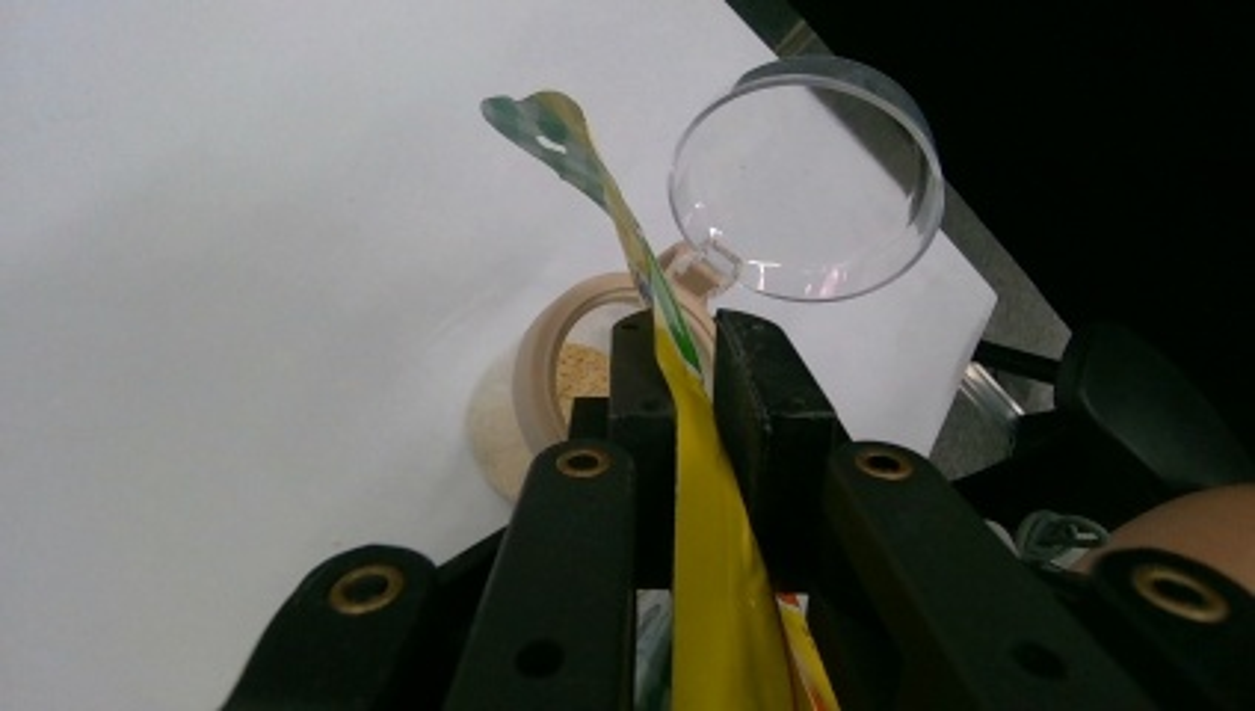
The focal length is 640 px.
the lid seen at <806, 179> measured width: 78 mm
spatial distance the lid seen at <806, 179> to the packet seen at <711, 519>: 145 mm
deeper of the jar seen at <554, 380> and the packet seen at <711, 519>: the jar
